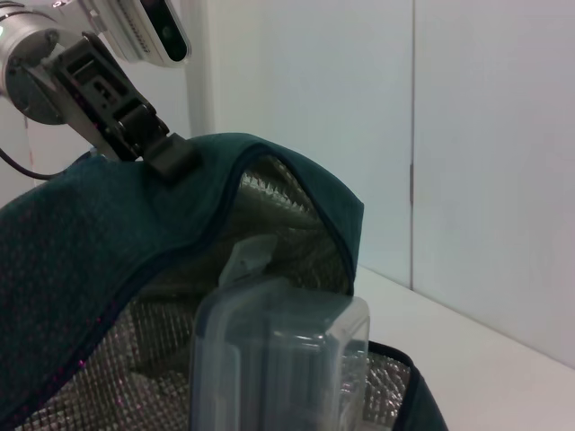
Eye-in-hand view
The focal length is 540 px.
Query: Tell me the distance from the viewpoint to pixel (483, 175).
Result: 487mm
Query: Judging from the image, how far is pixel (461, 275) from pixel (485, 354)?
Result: 78mm
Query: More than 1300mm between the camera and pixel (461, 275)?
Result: no
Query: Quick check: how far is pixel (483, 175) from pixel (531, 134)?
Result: 59mm
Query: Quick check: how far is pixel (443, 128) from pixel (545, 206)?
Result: 123mm
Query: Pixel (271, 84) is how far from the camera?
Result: 813mm
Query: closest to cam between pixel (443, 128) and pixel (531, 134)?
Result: pixel (531, 134)
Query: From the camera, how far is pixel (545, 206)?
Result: 441mm
